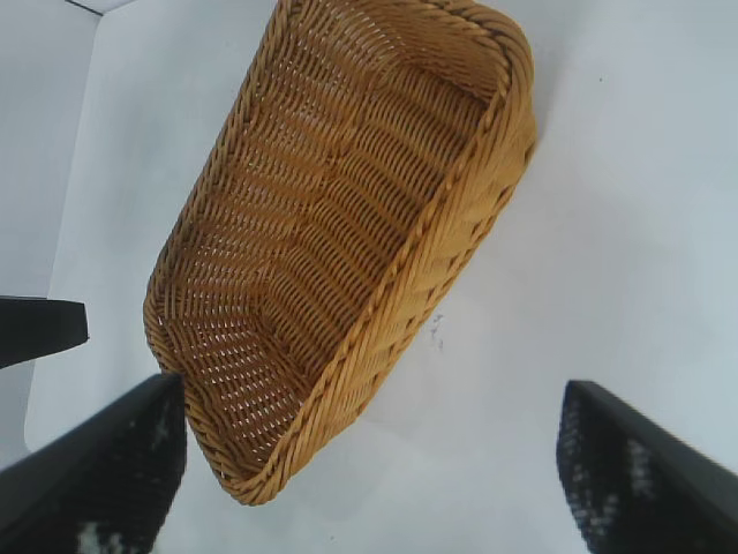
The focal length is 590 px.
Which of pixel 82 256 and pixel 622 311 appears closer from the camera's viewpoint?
pixel 622 311

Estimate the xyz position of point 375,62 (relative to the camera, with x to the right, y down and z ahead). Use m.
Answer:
(0.002, -0.136, 0.401)

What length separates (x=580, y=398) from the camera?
0.11m

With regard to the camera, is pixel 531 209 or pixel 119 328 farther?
pixel 119 328

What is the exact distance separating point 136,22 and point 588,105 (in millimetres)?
556

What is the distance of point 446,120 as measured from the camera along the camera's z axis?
370 millimetres

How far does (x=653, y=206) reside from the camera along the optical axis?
11.44 inches

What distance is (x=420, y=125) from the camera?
1.259ft

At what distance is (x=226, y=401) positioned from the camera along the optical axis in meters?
0.39

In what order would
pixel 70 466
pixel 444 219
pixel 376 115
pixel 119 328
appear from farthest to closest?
pixel 119 328, pixel 376 115, pixel 444 219, pixel 70 466

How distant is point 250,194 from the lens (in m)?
0.42

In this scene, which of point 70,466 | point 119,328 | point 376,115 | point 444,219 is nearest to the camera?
point 70,466

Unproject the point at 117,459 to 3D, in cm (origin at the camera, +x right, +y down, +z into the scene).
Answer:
(-3.9, 3.0, 9.1)

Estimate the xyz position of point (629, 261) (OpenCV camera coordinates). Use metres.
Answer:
(0.127, -0.001, 0.295)

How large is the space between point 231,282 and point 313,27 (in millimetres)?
194

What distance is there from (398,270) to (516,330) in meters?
0.09

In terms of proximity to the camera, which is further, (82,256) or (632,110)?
(82,256)

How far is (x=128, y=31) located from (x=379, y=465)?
1.886ft

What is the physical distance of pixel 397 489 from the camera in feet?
1.23

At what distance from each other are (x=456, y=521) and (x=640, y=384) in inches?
5.30

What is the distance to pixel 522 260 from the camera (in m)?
0.33

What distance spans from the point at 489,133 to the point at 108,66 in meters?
0.61

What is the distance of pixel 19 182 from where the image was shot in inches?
28.40
